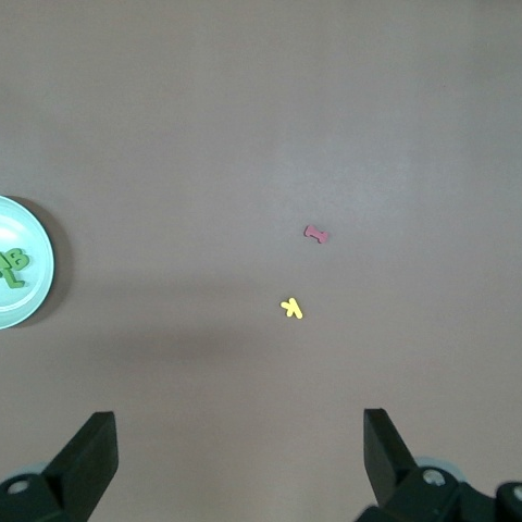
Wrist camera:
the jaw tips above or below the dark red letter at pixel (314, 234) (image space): Below.
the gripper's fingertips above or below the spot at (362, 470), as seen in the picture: Above.
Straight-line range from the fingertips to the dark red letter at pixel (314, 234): 0.44 m.
